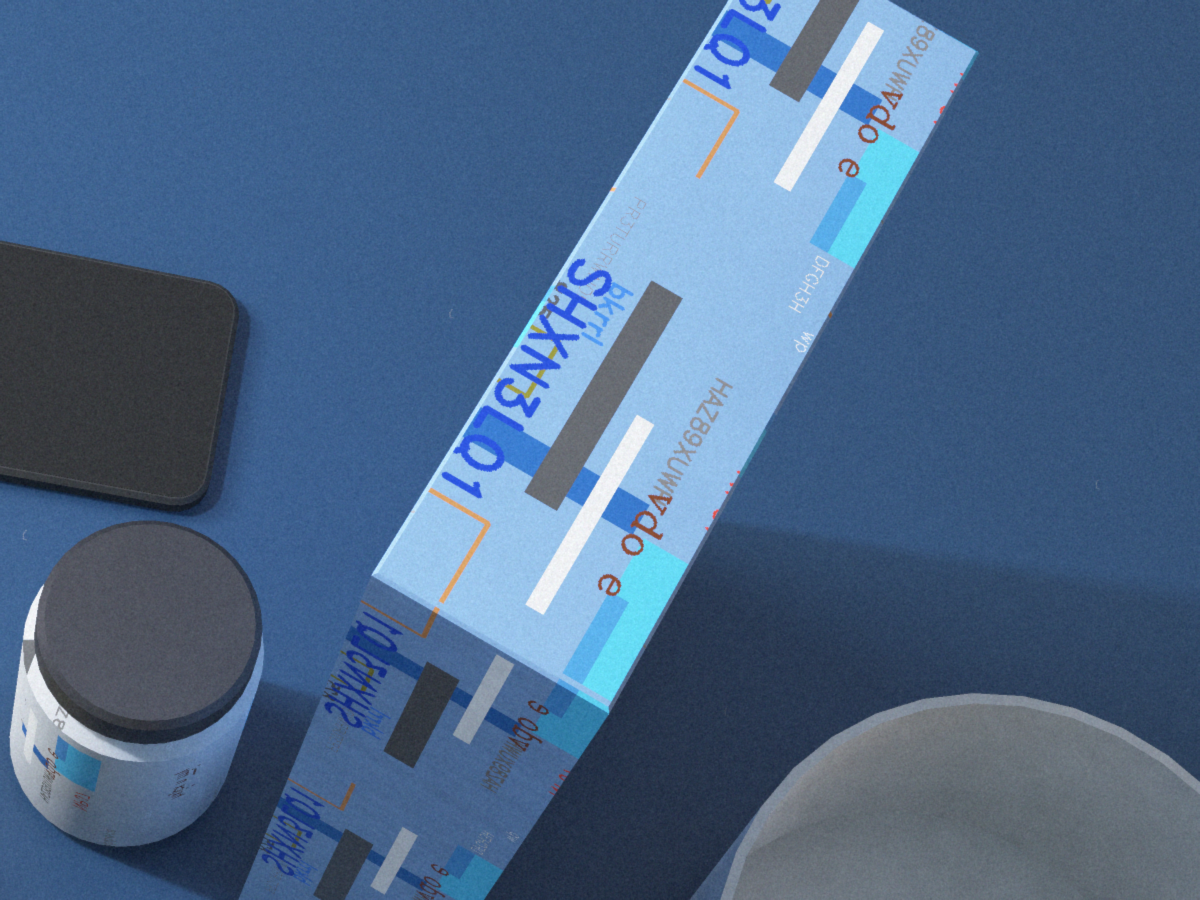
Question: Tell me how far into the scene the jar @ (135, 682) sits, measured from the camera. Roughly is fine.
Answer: About 78 centimetres from the camera.

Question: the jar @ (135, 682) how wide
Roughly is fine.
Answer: Maybe 6 centimetres.

